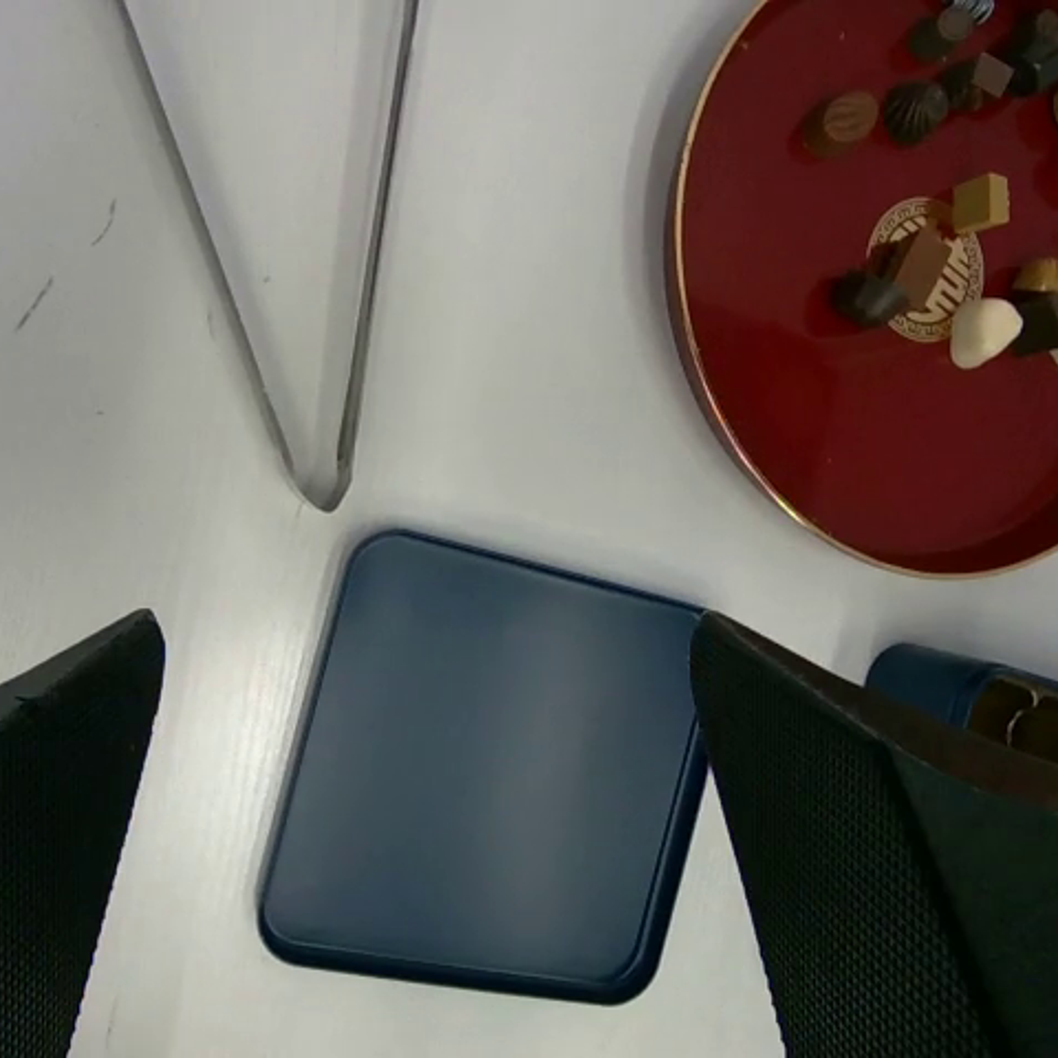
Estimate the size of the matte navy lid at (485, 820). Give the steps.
True size ≈ 18.5 cm
Edges: (445, 981), (549, 571)
Size in the image = √((549 - 445)² + (981 - 571)²) = 423 px
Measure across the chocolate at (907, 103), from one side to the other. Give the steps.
True size ≈ 2.6 cm
Edges: (893, 89), (932, 128)
Size in the image = √((932 - 893)² + (128 - 89)²) = 55 px
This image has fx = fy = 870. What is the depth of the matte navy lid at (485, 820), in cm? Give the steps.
Depth = focal length · true size / size in the image = 870 · 18.5 / 423 = 38.0 cm
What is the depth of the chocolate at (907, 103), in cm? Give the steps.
Depth = focal length · true size / size in the image = 870 · 2.6 / 55 = 41.1 cm
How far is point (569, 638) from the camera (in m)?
0.39
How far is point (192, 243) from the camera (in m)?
0.34
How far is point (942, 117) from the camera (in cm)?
40.6
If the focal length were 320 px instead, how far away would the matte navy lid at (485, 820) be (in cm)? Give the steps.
Depth = focal length · true size / size in the image = 320 · 18.5 / 423 = 14.0 cm
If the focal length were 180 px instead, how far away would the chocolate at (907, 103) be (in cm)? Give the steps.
Depth = focal length · true size / size in the image = 180 · 2.6 / 55 = 8.5 cm
